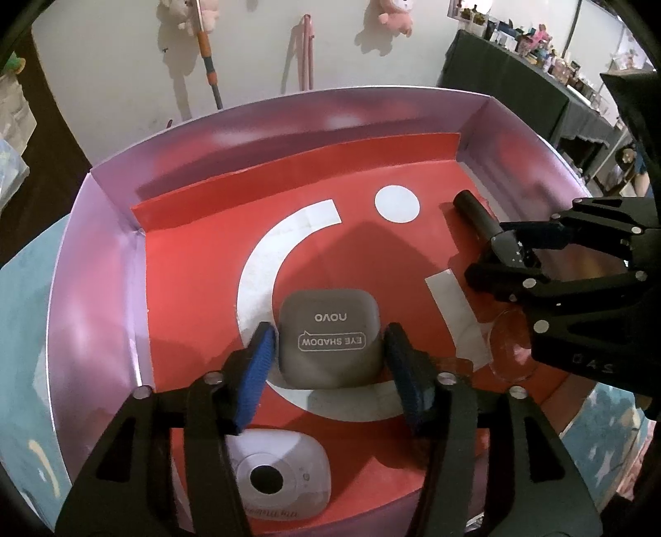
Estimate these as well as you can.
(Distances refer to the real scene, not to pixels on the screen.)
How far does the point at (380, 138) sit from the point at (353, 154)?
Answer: 2.3 centimetres
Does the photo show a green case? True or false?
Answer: false
